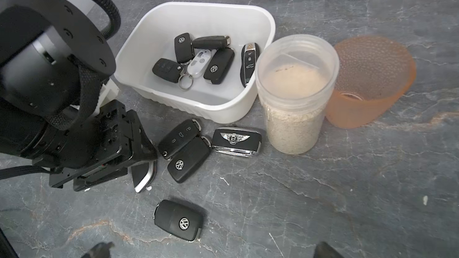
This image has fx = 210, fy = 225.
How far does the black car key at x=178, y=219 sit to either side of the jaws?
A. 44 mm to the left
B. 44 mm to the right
A
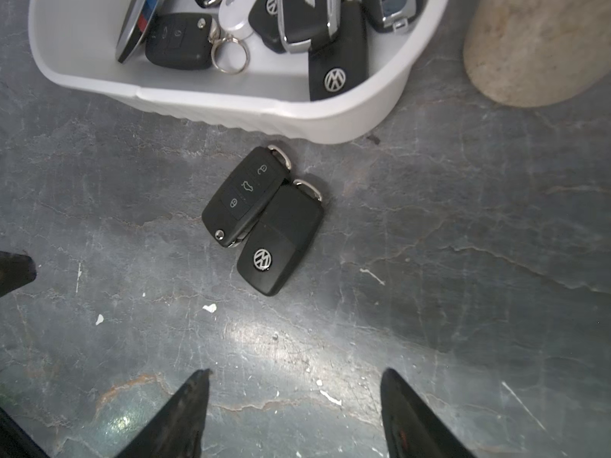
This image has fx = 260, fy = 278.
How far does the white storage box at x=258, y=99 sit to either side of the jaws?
16 mm to the left.
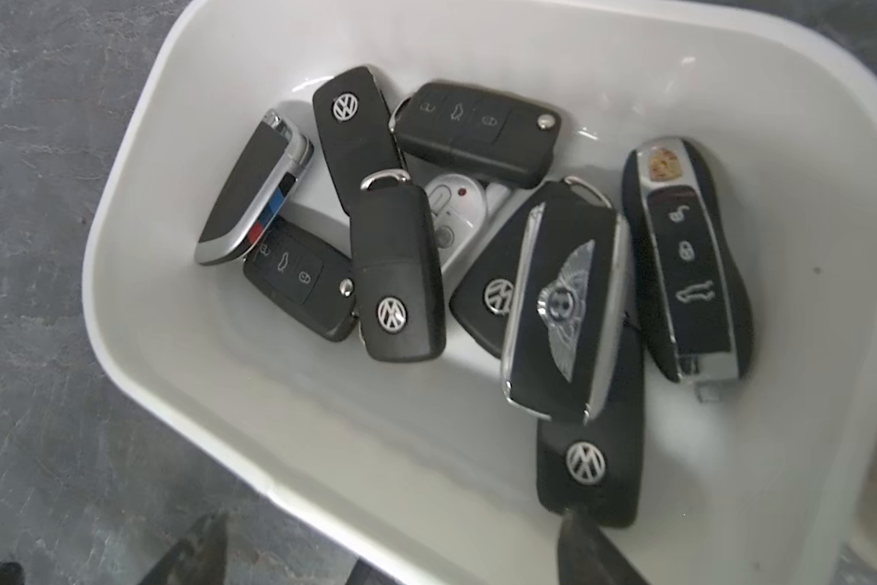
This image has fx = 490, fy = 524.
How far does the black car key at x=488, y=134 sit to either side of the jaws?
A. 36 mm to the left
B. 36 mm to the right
B
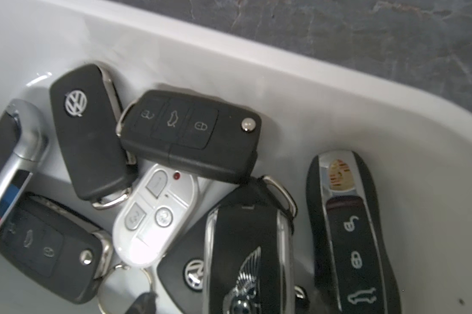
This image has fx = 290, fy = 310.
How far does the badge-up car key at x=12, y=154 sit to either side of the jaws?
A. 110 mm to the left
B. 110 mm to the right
A
